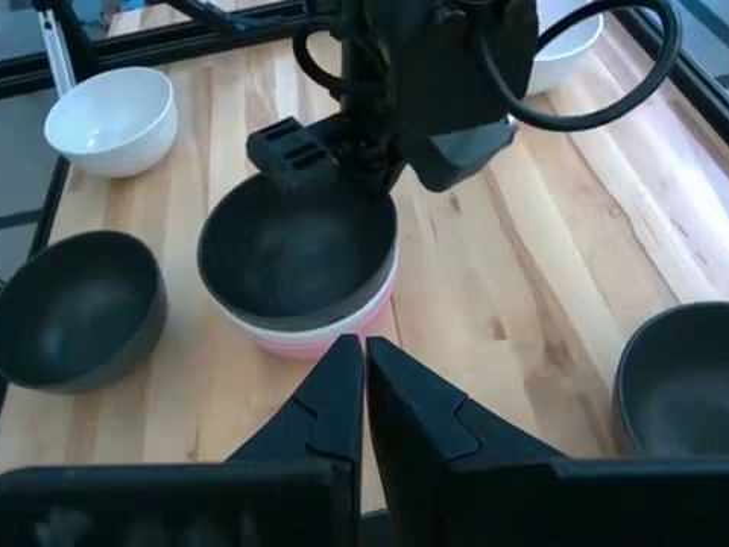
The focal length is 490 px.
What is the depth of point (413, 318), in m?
0.433
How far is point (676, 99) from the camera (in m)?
0.534
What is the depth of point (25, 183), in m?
1.928
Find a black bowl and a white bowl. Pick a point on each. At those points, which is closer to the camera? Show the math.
Black bowl: pixel (293, 249), depth ≈ 40.8 cm
White bowl: pixel (111, 120), depth ≈ 60.9 cm
Comparison: 40.8 < 60.9
Closer: black bowl
